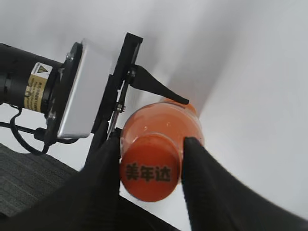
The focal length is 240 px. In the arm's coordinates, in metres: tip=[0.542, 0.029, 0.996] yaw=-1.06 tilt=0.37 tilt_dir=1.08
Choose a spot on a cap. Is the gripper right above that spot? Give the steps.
Cap: pixel (151, 174)
Where the gripper would land: (152, 155)
Offset right in the picture ≈ 0.002 m
Offset up in the picture ≈ -0.005 m
Picture right, in the arm's axes = (cos(yaw), sin(yaw)) = (cos(-1.06), sin(-1.06)) = (0.489, -0.872)
Picture up, in the arm's axes = (-sin(yaw), cos(yaw)) = (0.872, 0.489)
Move = offset right · picture right + offset up · picture up = 0.002 · (0.489, -0.872) + (-0.005) · (0.872, 0.489) = (-0.003, -0.004) m
Target = tip + move = (0.542, 0.029) + (-0.003, -0.004) = (0.539, 0.025) m
Distance to move = √((-0.003)² + (-0.004)²) = 0.005 m
Lined up (within 0.02 m)? 0.005 < 0.02, so yes
